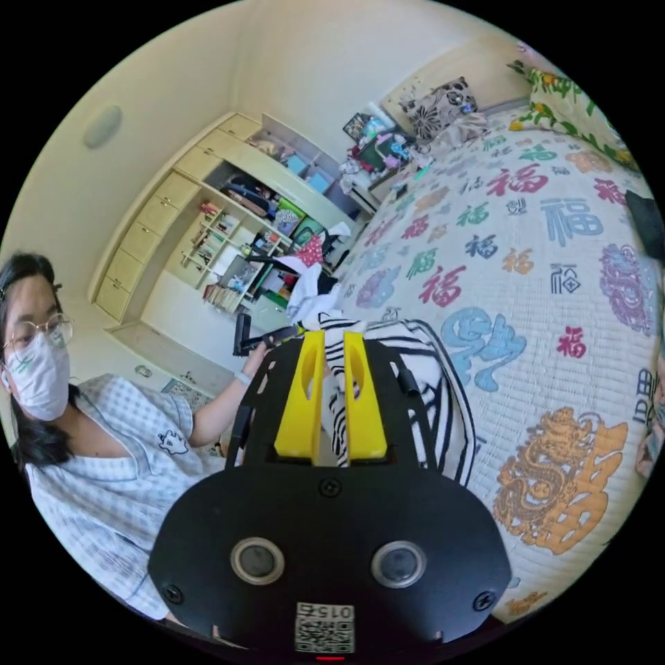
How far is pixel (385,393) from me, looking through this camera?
77 mm

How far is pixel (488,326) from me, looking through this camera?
220 mm

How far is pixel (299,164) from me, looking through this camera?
1936 mm

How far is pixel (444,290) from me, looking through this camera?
318 mm

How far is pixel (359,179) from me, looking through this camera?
1480 mm

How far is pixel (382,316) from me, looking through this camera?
440 mm

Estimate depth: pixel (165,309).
2145 mm

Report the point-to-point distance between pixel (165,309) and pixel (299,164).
2686 mm

